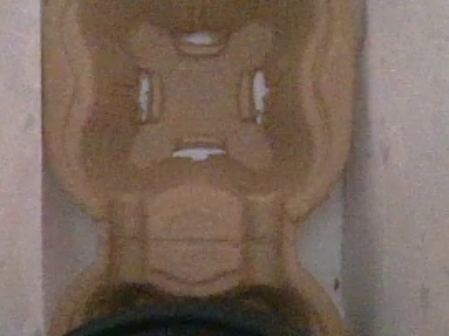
Query: please estimate depth for the carrier located at (199, 86)
Answer in meters. Number only.
Result: 0.252
Query: please estimate depth for the spot at pixel (259, 86)
Answer in meters. Number only.
Result: 0.249
Query: please estimate depth for the spot at pixel (317, 237)
Answer in meters. Number only.
Result: 0.246
Query: please estimate depth for the spot at pixel (186, 75)
Answer in meters. Number only.
Result: 0.252
Query: please estimate depth for the spot at pixel (110, 22)
Answer in meters. Number only.
Result: 0.234
Query: please estimate depth for the spot at pixel (124, 245)
Answer in meters. Number only.
Result: 0.225
Query: Kindly provide the distance between the spot at pixel (110, 22) and the carrier located at (199, 86). Answer in meters. Number only.
Result: 0.042
